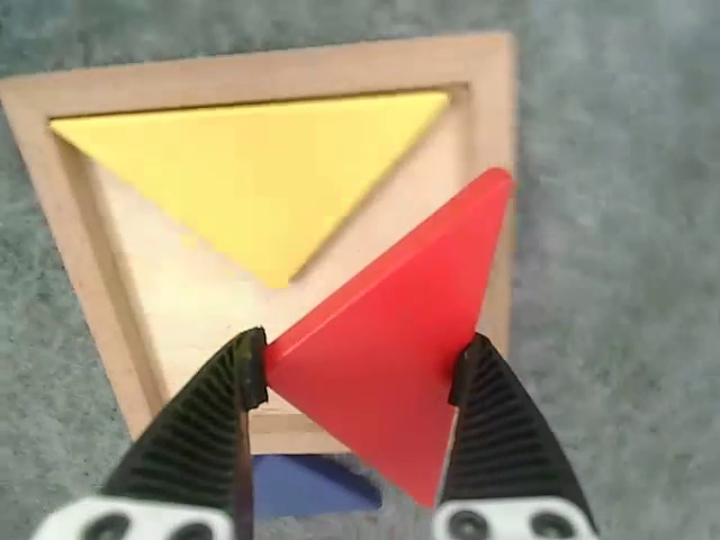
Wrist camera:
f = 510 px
**What is the depth value of the yellow triangle at (260,169)?
a: 49.1 cm
b: 13.3 cm
c: 31.7 cm
d: 20.5 cm**
b

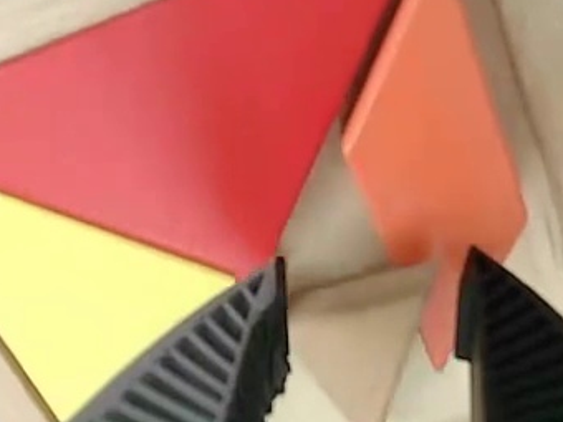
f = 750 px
**What is the depth value of the yellow triangle at (55,292)?
a: 13.1 cm
b: 21.8 cm**
a

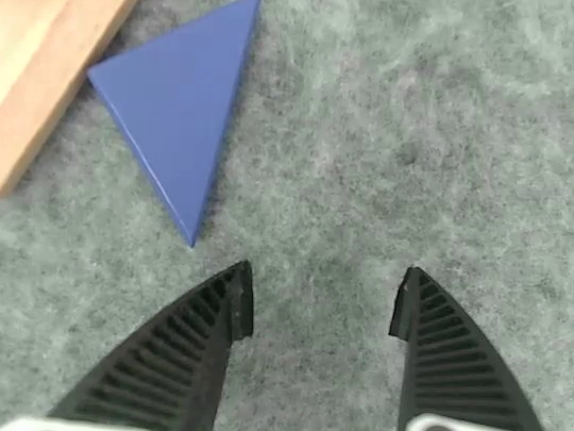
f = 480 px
**What is the depth value of the dark blue triangle at (183,108)?
a: 24.9 cm
b: 11.4 cm
c: 54.4 cm
d: 5.2 cm**
b

